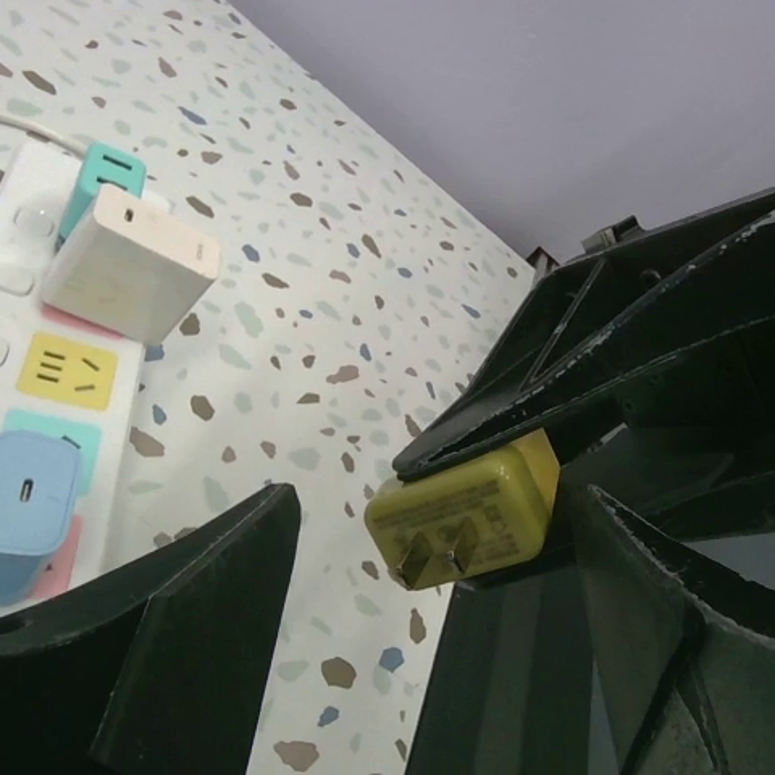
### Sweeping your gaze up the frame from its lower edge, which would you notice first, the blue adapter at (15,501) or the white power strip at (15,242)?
the blue adapter

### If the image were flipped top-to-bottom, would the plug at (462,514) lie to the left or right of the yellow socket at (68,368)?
right

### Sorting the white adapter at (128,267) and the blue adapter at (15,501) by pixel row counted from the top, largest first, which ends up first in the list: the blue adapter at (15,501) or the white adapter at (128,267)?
the blue adapter

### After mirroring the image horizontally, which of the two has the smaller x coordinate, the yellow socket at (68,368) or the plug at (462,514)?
the plug

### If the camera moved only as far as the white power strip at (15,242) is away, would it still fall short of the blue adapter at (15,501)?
no

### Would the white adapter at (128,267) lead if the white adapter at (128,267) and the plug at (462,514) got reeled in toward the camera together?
no

